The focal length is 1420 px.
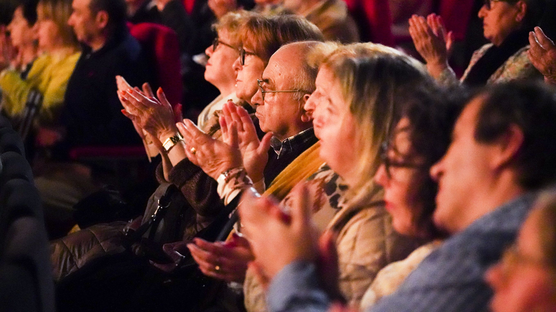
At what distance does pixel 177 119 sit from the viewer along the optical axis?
5156 mm

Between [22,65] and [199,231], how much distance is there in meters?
6.12

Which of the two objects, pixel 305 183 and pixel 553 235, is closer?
pixel 553 235

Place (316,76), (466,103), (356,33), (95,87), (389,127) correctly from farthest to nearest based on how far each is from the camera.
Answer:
1. (95,87)
2. (356,33)
3. (316,76)
4. (389,127)
5. (466,103)

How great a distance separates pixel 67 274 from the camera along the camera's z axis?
4.66 m

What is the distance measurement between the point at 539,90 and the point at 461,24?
17.5 ft

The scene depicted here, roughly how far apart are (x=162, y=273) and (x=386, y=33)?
119 inches

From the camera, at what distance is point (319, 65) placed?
398 cm

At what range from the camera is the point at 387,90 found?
2.80 meters

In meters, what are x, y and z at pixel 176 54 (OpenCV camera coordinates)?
(-0.52, -0.51, 7.25)

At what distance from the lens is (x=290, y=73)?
13.7ft

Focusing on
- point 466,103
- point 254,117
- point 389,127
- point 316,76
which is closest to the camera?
point 466,103

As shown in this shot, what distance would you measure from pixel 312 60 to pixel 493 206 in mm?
2145

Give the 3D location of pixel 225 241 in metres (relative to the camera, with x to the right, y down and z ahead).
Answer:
(-0.13, 0.21, 3.53)

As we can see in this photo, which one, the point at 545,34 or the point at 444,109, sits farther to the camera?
the point at 545,34

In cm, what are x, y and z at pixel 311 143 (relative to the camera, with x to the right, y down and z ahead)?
(10, -4, 409)

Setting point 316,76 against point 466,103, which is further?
point 316,76

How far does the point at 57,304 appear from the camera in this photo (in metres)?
4.09

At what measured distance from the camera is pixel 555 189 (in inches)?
64.5

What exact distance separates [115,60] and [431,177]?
204 inches

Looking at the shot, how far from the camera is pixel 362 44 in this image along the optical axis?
3.69m

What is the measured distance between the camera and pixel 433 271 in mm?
1894

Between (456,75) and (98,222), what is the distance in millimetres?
2166
